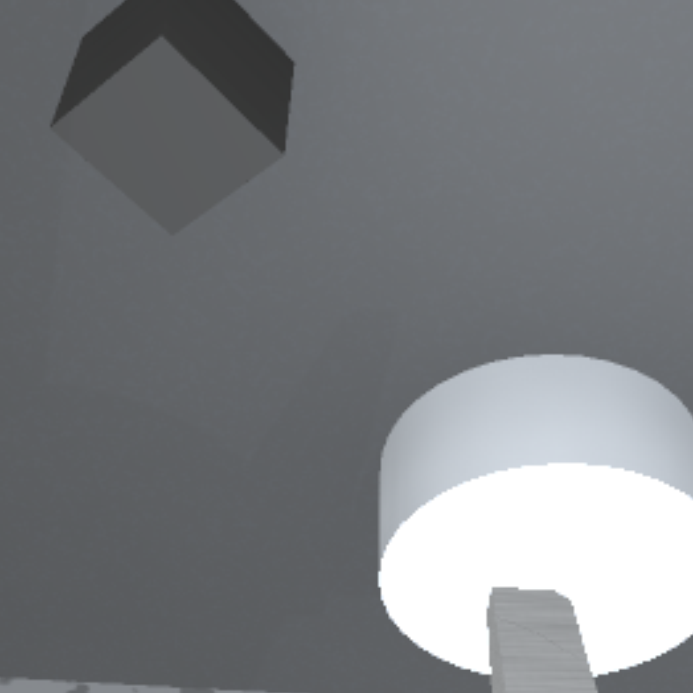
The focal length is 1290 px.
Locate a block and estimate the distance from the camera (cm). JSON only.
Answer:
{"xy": [178, 96], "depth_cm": 14.8}

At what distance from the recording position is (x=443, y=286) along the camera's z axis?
0.195 meters

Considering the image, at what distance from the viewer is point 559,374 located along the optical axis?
200 millimetres

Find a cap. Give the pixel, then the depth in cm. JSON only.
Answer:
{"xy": [551, 509], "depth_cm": 19.2}

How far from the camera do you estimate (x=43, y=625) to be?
0.256 m

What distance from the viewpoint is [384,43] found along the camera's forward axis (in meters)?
0.168

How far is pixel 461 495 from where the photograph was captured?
0.191 m

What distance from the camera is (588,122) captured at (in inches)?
6.90

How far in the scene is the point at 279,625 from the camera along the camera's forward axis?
254 mm
